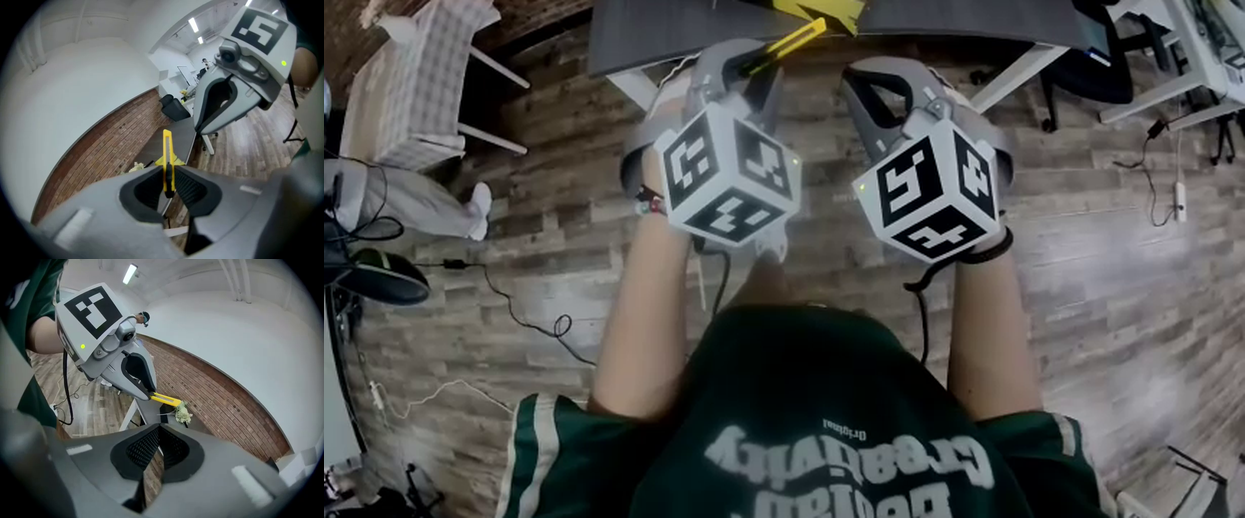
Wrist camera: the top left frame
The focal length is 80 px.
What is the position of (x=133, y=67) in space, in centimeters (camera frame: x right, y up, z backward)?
(-53.9, 106.4, -108.7)

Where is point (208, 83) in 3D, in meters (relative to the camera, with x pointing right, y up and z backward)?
(0.069, 0.072, -0.101)

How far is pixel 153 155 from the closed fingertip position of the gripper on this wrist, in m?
0.742

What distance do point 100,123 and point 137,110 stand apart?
59.5 cm

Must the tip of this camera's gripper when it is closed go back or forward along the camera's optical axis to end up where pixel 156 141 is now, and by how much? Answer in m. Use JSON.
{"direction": "forward", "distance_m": 0.914}

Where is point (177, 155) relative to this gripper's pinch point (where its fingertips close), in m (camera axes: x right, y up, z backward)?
(0.095, -0.161, -0.480)

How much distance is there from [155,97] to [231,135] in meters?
1.647

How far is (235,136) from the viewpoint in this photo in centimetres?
103.3

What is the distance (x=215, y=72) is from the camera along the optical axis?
0.089 m

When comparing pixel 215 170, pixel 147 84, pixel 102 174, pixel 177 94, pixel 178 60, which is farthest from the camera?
pixel 178 60

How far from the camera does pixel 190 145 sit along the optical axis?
589 millimetres

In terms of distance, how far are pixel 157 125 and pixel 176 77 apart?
188.8 centimetres

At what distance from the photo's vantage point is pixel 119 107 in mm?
973

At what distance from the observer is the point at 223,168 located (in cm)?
82.7

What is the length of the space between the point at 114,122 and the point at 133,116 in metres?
0.314

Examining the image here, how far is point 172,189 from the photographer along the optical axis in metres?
0.100

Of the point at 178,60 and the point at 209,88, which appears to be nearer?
the point at 209,88

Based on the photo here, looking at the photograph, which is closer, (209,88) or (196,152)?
(209,88)

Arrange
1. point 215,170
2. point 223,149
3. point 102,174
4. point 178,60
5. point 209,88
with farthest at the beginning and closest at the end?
point 178,60 > point 223,149 > point 215,170 > point 102,174 > point 209,88

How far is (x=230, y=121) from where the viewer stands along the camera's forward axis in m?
0.081

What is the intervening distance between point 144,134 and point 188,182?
121.1 centimetres

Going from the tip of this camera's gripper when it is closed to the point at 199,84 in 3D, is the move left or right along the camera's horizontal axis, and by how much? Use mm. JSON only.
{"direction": "right", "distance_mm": 52}

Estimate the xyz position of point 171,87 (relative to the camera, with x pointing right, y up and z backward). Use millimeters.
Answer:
(148, 969, -1669)

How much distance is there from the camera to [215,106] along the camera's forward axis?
12.1cm

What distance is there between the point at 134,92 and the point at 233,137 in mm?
1800

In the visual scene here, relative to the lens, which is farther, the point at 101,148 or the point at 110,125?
the point at 110,125

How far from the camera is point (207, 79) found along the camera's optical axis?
0.101 m
